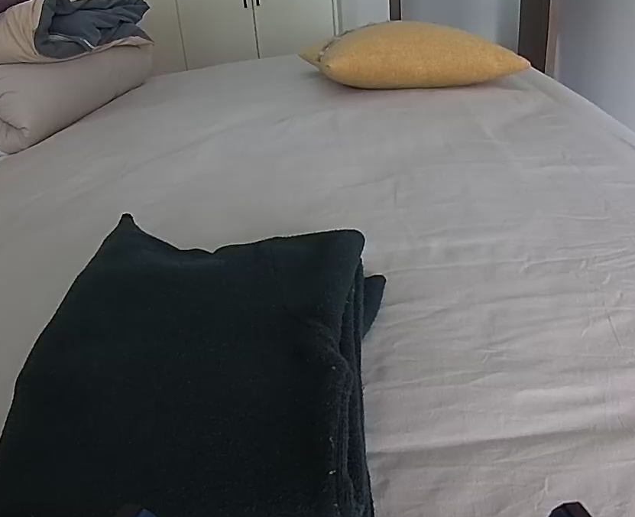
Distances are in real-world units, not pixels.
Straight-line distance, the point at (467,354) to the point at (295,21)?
About 245.4 cm
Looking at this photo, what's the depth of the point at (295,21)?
About 234.8 cm
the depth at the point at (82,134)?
About 107.3 cm
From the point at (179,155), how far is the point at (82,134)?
About 49.1 cm
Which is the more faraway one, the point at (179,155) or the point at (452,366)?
The point at (179,155)
